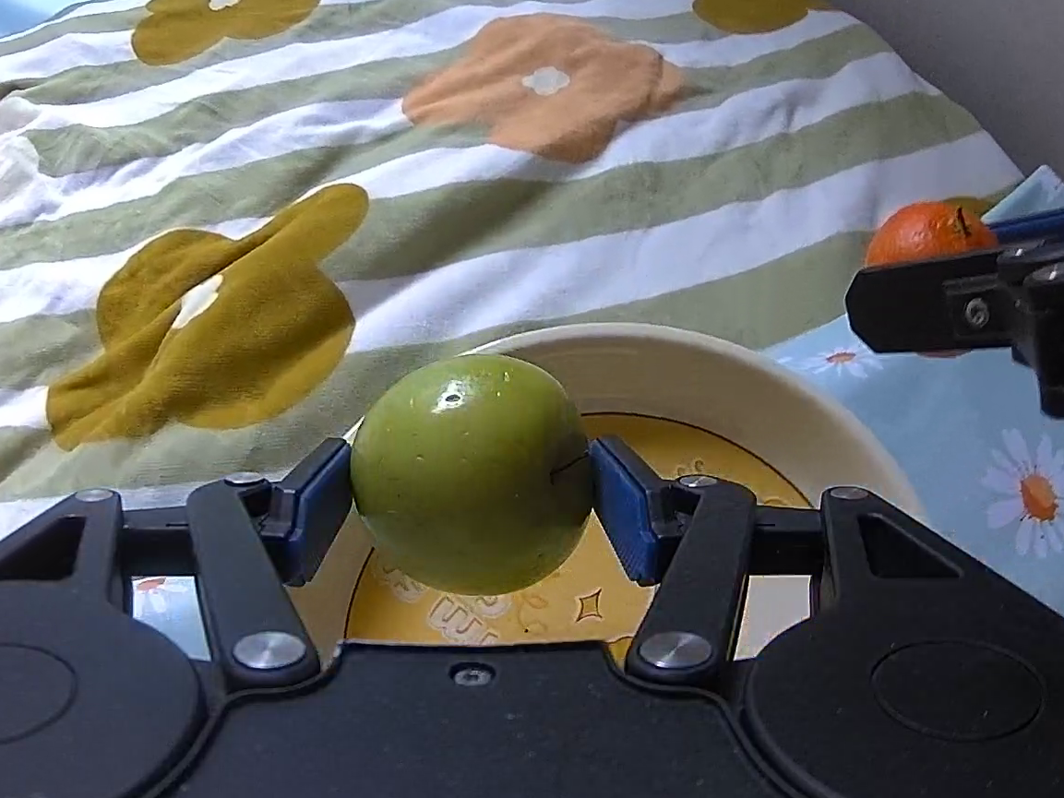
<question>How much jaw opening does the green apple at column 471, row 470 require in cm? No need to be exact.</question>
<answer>about 5 cm</answer>
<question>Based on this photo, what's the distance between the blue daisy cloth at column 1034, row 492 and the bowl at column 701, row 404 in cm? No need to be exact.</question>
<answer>about 16 cm</answer>
